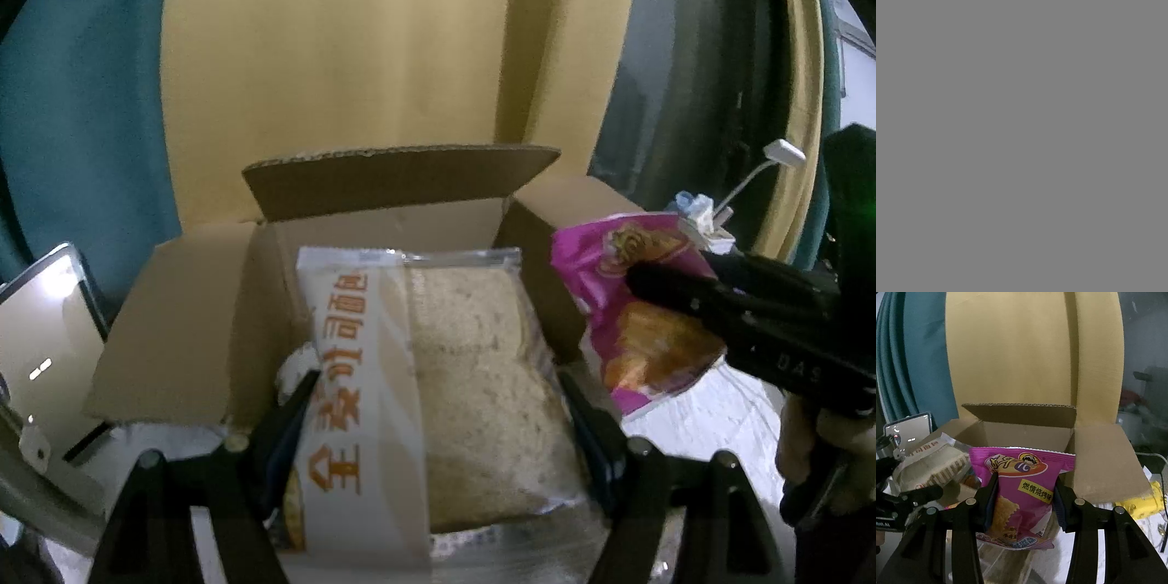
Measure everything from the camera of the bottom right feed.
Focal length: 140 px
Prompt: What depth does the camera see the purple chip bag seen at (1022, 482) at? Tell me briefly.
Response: About 0.092 m from the camera.

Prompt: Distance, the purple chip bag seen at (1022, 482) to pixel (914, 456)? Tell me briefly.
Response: Somewhere around 0.174 m.

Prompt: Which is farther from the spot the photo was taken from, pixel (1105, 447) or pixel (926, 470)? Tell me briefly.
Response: That would be pixel (1105, 447).

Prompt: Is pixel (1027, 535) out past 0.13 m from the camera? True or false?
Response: False

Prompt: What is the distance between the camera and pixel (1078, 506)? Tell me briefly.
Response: Around 0.067 m.

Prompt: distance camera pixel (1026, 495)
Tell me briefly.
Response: That's 0.087 m.

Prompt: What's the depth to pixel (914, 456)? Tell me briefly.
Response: 0.159 m.

